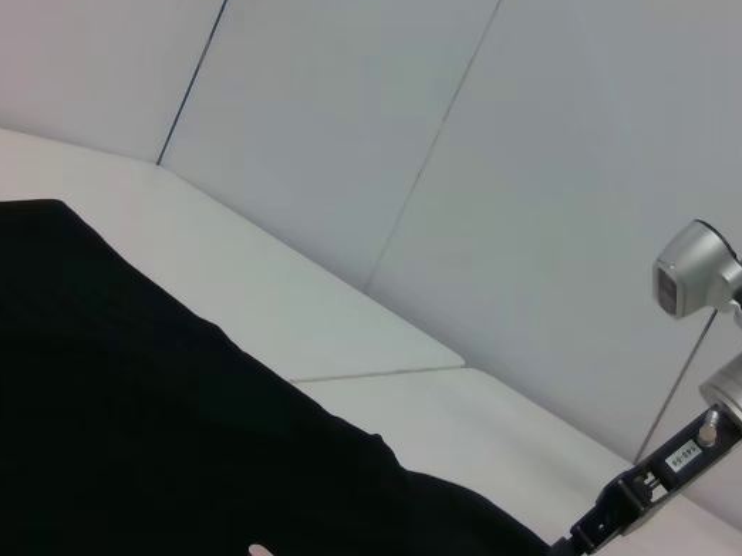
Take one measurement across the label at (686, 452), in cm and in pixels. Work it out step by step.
Real size ≈ 2.1 cm
Endpoints: (670, 467), (696, 445)
Size in the image = √((696 - 670)² + (467 - 445)²) = 34 px
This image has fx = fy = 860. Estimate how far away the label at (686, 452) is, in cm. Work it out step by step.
Depth = focal length × real size / size in the image = 860 × 2.1 / 34 = 53.1 cm
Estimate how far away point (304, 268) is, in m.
1.089
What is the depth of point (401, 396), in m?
0.804
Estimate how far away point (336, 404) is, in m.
0.711
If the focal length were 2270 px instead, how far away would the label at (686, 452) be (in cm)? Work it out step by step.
Depth = focal length × real size / size in the image = 2270 × 2.1 / 34 = 140.2 cm
